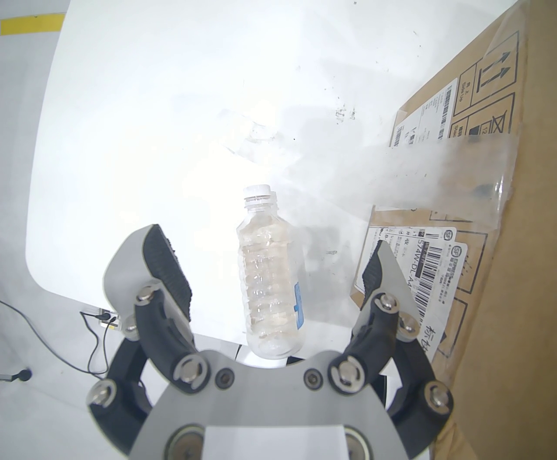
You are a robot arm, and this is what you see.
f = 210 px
> How far from the camera would you say the point at x=75, y=216 is? In centimetres, please. Round it. Format: JSON
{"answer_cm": 27}
> Which one is more distant from the lens: the point at x=490, y=317 or the point at x=440, y=424? Format: JSON
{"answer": "point at x=490, y=317"}
> What distance is the point at x=397, y=130 from the camera at? In centimetres, please. Round it. Format: JSON
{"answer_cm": 23}
